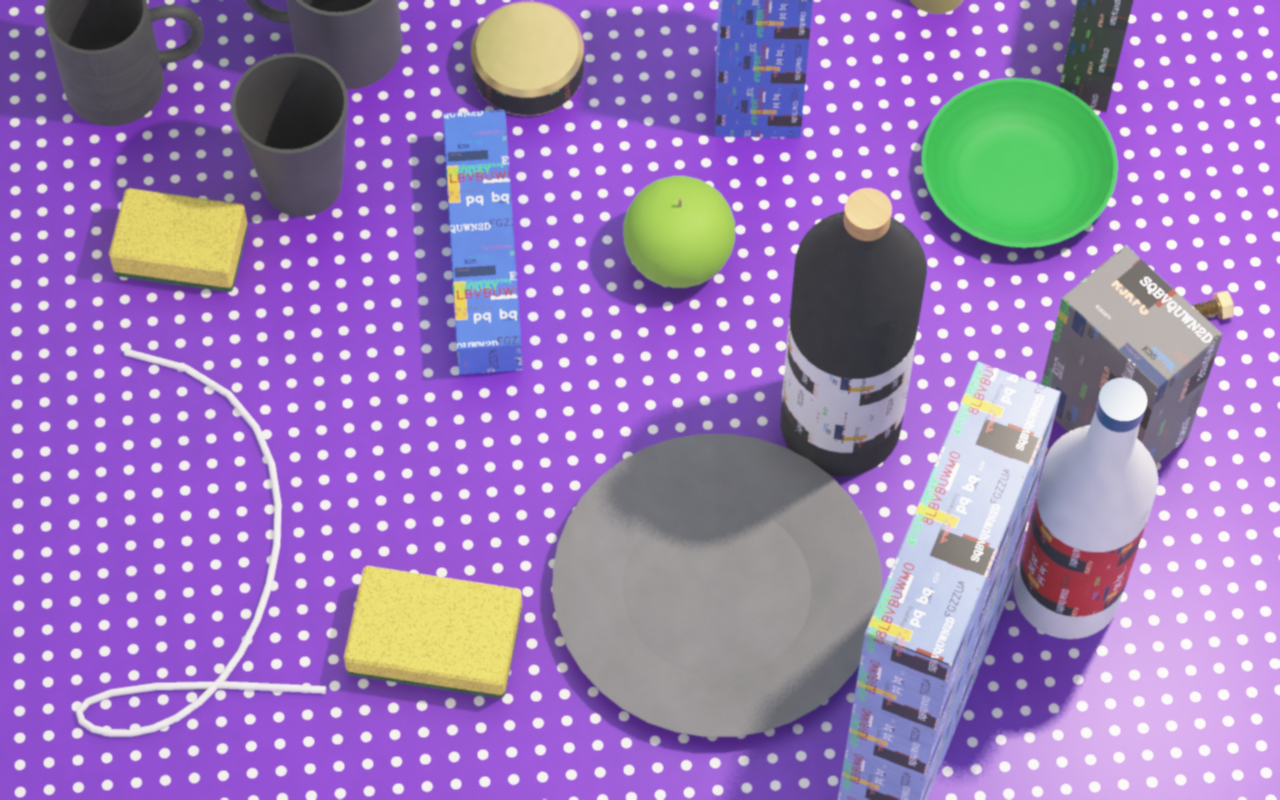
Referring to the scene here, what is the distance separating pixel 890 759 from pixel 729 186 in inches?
20.82

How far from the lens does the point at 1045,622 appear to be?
239.6 cm

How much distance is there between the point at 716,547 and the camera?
2.435m

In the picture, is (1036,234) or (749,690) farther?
(1036,234)

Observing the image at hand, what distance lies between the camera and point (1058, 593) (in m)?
2.347

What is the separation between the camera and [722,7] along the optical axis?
2.431 metres

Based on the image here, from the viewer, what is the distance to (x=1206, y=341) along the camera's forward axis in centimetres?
233.3

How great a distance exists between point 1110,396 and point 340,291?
0.641m

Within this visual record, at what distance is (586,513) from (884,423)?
0.724 ft

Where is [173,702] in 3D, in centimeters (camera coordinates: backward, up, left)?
(-238.5, -21.0, 32.4)

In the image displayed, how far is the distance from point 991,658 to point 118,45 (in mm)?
772

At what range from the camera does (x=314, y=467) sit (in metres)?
2.466

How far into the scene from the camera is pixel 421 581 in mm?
2396

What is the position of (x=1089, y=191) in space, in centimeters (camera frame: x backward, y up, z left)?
(-255.7, 15.5, -33.5)

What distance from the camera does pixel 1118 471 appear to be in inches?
87.05

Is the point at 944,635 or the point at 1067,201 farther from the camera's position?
the point at 1067,201

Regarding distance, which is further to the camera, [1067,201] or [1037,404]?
[1067,201]
